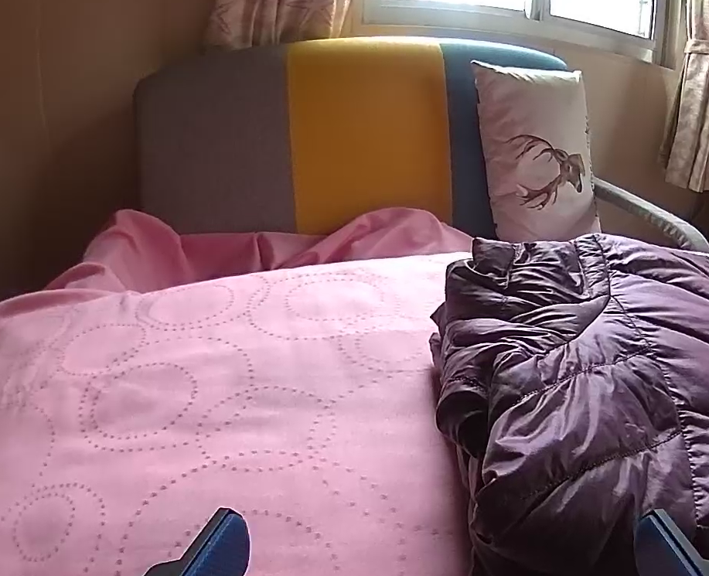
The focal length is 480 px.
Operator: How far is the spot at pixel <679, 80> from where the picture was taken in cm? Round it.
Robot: 146 cm
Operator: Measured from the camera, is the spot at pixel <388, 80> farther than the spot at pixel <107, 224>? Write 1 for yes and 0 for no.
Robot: 1
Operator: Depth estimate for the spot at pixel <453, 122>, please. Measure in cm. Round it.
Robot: 117 cm
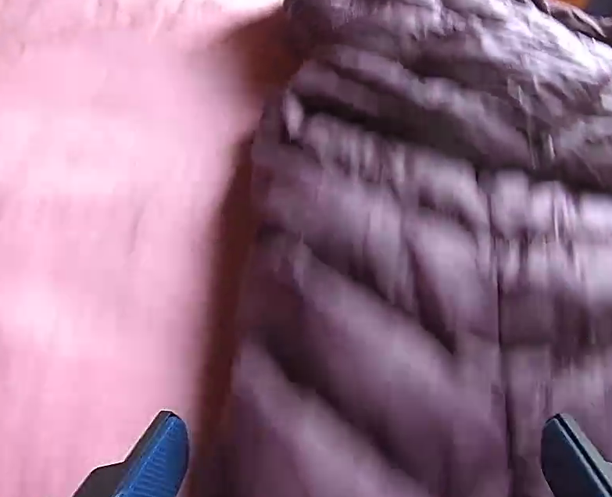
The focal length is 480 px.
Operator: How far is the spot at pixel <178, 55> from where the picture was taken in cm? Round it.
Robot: 24 cm
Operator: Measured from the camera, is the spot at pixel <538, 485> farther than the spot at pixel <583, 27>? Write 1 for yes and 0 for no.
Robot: 0
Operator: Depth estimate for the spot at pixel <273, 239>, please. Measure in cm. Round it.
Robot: 14 cm
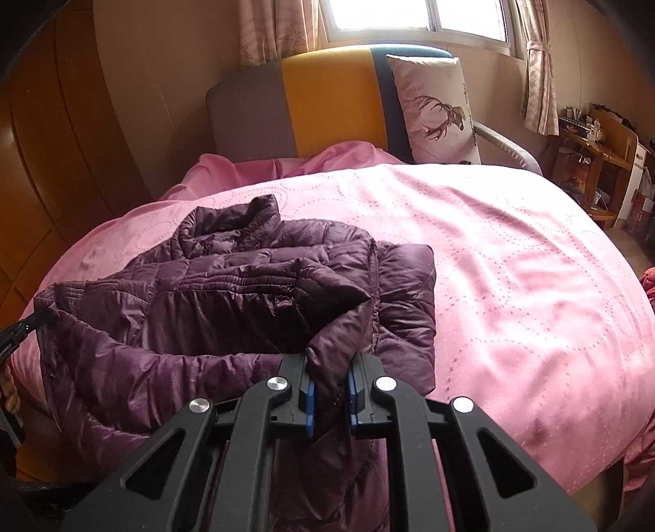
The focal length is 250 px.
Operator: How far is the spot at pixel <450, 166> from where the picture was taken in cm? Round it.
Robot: 46 cm
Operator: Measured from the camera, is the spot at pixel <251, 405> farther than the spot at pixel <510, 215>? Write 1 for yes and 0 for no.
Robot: 0
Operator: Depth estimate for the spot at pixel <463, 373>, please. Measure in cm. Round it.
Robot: 18 cm
